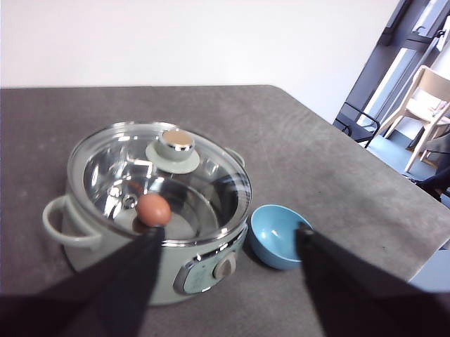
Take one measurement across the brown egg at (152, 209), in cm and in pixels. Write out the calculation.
True size ≈ 5.0 cm
Edges: (136, 209), (170, 209)
Size in the image = 170 - 136 = 34 px
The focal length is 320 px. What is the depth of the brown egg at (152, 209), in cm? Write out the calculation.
Distance from the camera = focal length × true size / size in the image = 320 × 5.0 / 34 = 47.1 cm
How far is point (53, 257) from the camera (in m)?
0.44
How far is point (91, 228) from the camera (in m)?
0.34
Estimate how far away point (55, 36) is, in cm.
72.2
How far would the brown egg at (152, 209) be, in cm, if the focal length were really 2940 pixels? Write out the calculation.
Distance from the camera = focal length × true size / size in the image = 2940 × 5.0 / 34 = 432.4 cm
